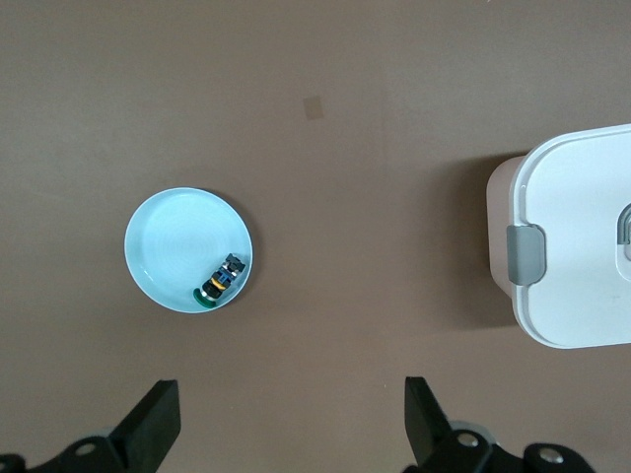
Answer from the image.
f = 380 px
**Question:** Please identify which of the surface at (590, 156) and the blue plate at (162, 252) is nearest the camera.
**Answer:** the surface at (590, 156)

**Question:** does the surface at (280, 134) exceed 400 millimeters in distance from the camera
(yes/no)
**Answer:** yes

**Question:** Give me the direct distance from the surface at (46, 451) to the blue plate at (162, 252).
**Answer:** 409 millimeters

**Question:** Which lies at a shorter distance from the camera: the surface at (400, 185) or the surface at (46, 451)?
**Answer:** the surface at (400, 185)

**Question:** distance the surface at (262, 293) and the surface at (590, 156)
**Answer:** 440 millimeters

